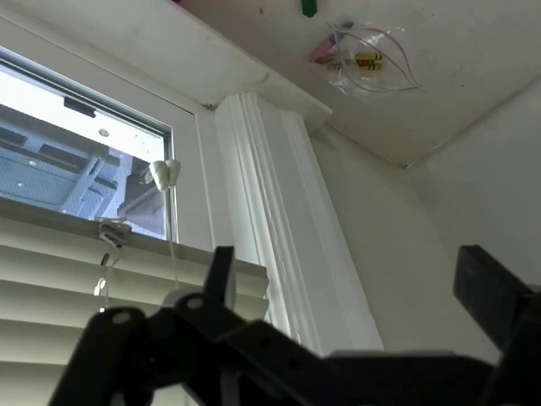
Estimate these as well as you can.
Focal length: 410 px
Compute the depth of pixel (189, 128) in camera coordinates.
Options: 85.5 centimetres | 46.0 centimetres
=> 46.0 centimetres
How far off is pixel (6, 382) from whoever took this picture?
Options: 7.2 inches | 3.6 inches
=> 7.2 inches
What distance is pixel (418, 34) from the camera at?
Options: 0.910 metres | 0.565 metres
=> 0.565 metres
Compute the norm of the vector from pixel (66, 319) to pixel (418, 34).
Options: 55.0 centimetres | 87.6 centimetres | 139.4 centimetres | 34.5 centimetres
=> 55.0 centimetres
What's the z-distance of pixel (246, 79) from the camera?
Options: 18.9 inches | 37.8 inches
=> 18.9 inches
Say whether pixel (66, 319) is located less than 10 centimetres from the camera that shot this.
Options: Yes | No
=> No
